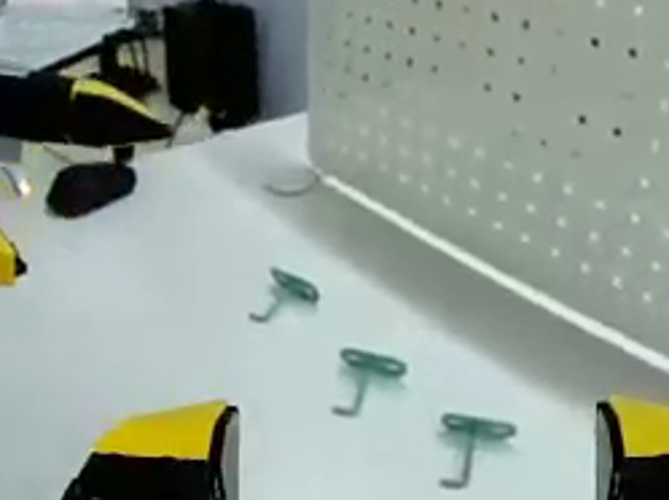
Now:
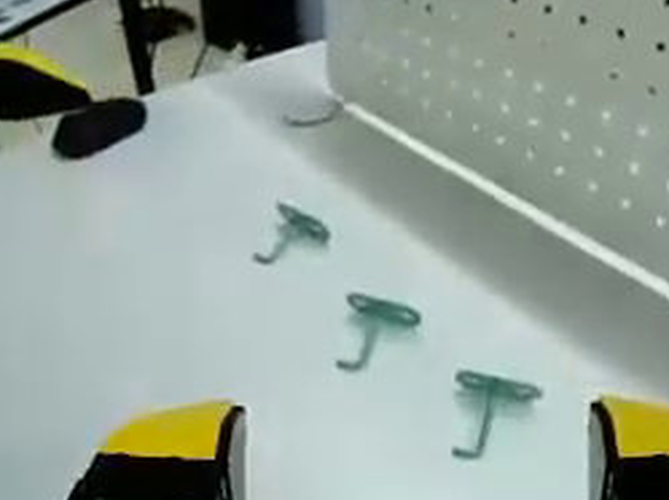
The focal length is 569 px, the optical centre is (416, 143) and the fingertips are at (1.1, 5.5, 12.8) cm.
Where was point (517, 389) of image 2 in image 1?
[494, 428]
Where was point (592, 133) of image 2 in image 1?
[554, 205]
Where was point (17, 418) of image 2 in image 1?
[31, 455]
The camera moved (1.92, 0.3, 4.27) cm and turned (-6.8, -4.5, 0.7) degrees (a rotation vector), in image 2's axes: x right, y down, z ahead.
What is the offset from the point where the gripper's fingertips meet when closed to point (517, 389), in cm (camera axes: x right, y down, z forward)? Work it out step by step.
In image 1: (494, 428)
Lens distortion: too large to triangulate
Estimated depth: about 26.4 cm
Right of the camera: about 5.0 cm
Down from the camera: about 12.4 cm
Offset = (right, down, depth) - fingertips = (5.0, 12.4, 26.4) - (1.1, 5.5, 12.8) = (3.9, 6.9, 13.6) cm
Is that point where the fingertips would close? no
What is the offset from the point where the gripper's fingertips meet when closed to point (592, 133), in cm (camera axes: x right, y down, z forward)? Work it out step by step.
In image 1: (554, 205)
Lens distortion: too large to triangulate
Estimated depth: about 33.8 cm
Right of the camera: about 10.8 cm
Down from the camera: about -0.6 cm
Offset = (right, down, depth) - fingertips = (10.8, -0.6, 33.8) - (1.1, 5.5, 12.8) = (9.7, -6.1, 21.0) cm
Is that point where the fingertips would close? no
